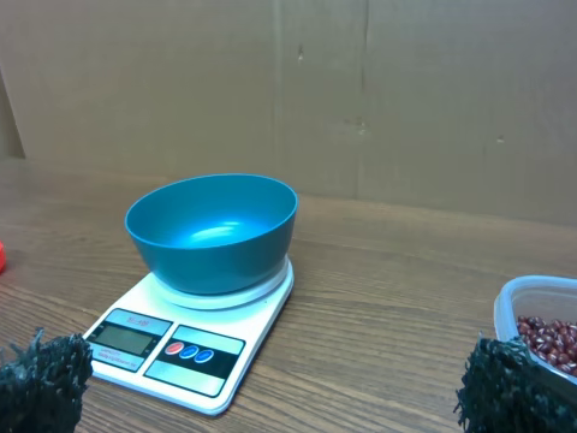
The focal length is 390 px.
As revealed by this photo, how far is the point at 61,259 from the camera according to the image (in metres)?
0.502

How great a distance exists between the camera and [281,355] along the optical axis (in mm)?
342

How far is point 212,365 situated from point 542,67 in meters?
0.519

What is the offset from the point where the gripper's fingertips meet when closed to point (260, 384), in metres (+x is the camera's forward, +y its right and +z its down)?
(0.220, -0.021, 0.101)

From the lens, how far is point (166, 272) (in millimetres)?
340

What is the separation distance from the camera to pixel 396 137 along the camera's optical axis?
23.18 inches

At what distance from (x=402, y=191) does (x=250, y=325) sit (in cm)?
37.2

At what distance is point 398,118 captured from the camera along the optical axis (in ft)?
1.891

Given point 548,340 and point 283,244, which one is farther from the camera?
point 283,244

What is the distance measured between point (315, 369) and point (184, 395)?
10.7 cm

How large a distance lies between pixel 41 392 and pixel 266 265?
280mm

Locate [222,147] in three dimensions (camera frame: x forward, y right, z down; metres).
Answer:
(0.705, -0.119, -0.125)

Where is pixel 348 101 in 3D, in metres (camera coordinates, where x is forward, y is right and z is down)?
(0.593, 0.090, -0.174)

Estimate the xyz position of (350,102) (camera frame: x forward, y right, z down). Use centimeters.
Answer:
(59.2, 9.4, -17.2)

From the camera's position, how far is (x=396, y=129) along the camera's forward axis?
1.916 feet

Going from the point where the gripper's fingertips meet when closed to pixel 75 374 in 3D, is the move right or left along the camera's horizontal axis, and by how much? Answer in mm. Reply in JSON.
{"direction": "left", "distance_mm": 47}

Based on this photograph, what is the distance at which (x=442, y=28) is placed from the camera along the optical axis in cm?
51.1

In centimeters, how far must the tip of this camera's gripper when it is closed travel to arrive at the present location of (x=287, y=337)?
27.8

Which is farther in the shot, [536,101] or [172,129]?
[172,129]

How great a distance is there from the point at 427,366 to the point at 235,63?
0.526m

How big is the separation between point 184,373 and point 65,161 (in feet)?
2.457

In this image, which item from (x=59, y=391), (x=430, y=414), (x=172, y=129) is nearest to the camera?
(x=59, y=391)

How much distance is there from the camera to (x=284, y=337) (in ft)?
1.187

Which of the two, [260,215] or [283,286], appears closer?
[283,286]

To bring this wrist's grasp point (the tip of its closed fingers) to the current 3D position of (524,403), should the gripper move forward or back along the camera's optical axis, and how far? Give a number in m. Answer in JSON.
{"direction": "back", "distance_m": 0.019}

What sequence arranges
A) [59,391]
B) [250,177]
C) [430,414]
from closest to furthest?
[59,391], [430,414], [250,177]

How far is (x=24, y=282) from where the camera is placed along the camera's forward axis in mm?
455
